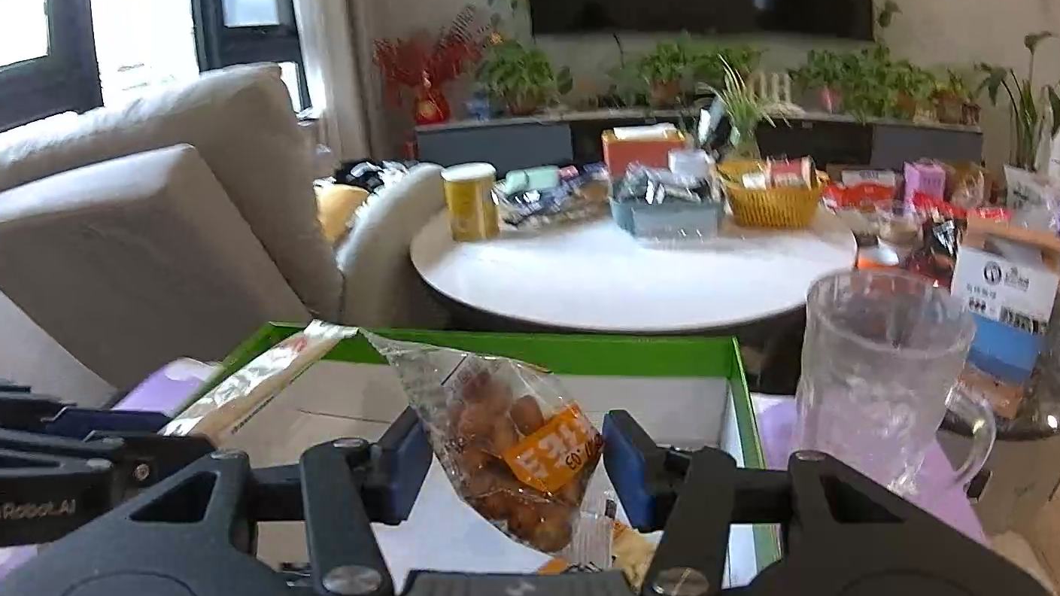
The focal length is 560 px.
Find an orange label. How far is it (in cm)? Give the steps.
Pixel: (551, 455)
Opposite edges: (520, 480), (590, 426)
Apparent size = sqrt((590 - 520)^2 + (480 - 426)^2) = 88 px
Real size ≈ 2.0 cm
Distance from the camera = focal length * real size / apparent size = 560 * 2.0 / 88 = 12.7 cm
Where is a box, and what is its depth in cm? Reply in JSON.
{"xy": [994, 272], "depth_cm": 46.9}
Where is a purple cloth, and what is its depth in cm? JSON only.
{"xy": [776, 421], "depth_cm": 29.8}
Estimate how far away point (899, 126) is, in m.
1.997
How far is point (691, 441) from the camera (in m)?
0.303
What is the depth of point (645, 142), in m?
1.146
